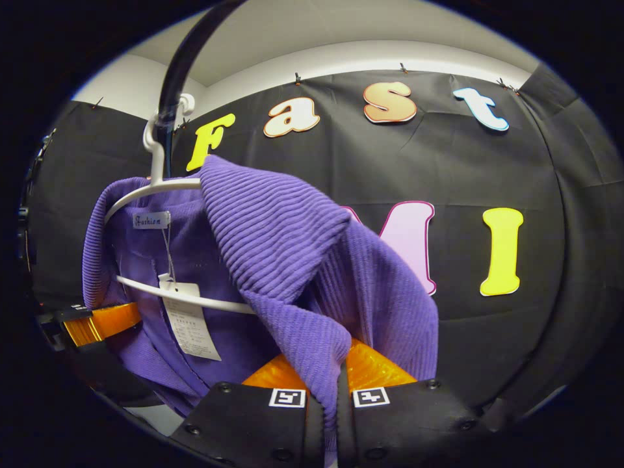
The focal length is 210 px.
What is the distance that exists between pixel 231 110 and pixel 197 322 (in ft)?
3.485

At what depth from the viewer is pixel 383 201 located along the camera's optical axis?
0.536 meters

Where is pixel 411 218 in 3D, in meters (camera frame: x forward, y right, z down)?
(0.494, 0.259, -0.049)

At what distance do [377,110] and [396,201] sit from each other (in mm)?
396

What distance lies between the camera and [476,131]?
17.44 inches

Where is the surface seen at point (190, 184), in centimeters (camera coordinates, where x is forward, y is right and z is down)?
(10.7, -7.5, -3.4)

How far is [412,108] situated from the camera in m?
0.530

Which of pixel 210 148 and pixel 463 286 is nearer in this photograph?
pixel 463 286

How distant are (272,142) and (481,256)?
800 millimetres

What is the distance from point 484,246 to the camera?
1.349 ft

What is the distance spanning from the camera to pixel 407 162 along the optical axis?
52.7 cm

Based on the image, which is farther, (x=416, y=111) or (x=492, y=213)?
(x=416, y=111)

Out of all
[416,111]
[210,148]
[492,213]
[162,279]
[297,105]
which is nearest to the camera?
[162,279]

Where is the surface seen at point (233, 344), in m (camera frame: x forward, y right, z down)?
(0.133, -0.064, 0.097)

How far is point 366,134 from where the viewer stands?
58.0 centimetres

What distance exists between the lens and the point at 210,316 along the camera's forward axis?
0.437 feet

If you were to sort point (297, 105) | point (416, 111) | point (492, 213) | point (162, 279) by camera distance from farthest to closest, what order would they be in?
point (297, 105), point (416, 111), point (492, 213), point (162, 279)

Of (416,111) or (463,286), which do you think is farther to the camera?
(416,111)

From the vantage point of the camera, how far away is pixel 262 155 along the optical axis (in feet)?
2.276

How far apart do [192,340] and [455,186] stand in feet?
2.164

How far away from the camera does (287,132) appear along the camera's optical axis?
0.673 metres

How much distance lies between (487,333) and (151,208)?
0.750 meters

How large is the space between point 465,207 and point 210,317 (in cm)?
60.7
